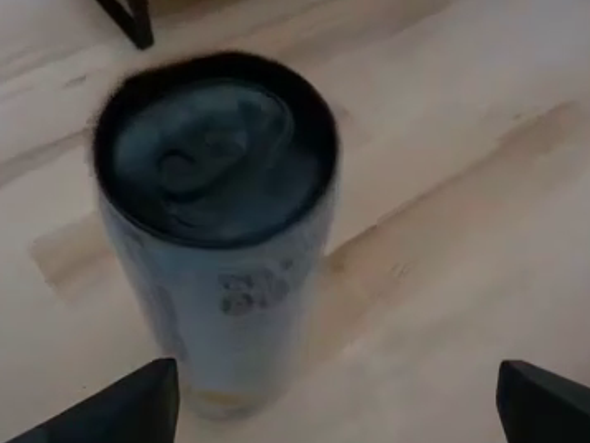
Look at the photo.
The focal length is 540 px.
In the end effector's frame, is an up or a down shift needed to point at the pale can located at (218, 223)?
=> Up
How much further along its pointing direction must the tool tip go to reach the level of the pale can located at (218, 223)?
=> 1.6 centimeters
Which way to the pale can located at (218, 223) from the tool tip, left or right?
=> Left
